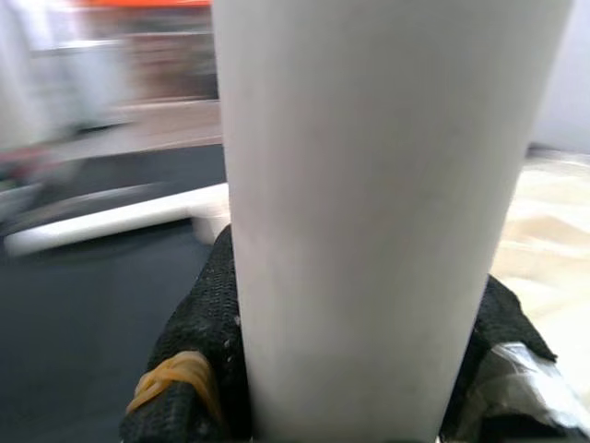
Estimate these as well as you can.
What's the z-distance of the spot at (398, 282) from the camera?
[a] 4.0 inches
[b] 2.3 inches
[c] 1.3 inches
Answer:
[b] 2.3 inches
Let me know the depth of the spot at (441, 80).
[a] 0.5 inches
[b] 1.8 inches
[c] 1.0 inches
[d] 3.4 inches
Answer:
[b] 1.8 inches
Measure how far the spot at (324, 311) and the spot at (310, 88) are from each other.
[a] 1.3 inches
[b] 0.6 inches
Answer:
[a] 1.3 inches
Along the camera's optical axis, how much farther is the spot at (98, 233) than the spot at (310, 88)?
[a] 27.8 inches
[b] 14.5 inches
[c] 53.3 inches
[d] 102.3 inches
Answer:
[b] 14.5 inches
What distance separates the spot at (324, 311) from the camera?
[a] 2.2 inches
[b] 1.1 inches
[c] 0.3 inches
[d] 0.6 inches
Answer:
[a] 2.2 inches
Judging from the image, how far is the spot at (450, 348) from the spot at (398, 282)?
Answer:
0.5 inches
